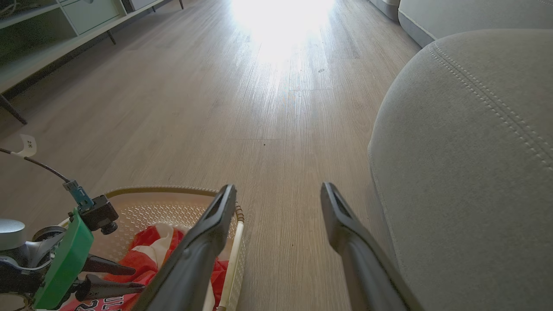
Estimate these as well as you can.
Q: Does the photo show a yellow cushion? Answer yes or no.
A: no
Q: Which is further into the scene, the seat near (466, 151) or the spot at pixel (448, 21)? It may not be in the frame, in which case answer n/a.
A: spot at pixel (448, 21)
